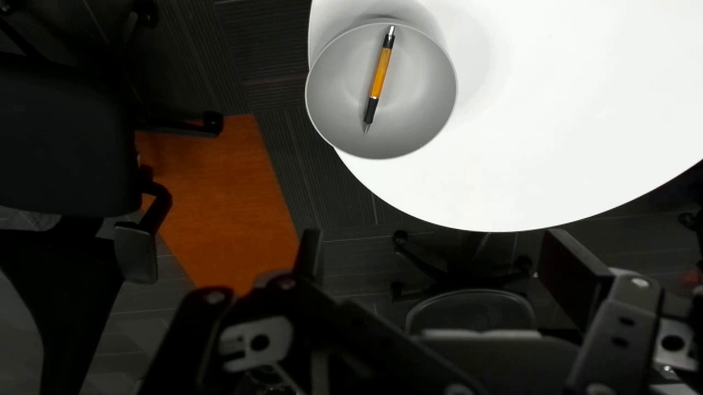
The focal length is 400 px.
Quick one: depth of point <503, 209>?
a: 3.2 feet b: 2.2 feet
b: 2.2 feet
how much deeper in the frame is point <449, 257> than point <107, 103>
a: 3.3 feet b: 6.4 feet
a: 3.3 feet
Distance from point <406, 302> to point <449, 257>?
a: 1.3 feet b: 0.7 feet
a: 1.3 feet
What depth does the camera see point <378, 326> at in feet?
0.3 feet
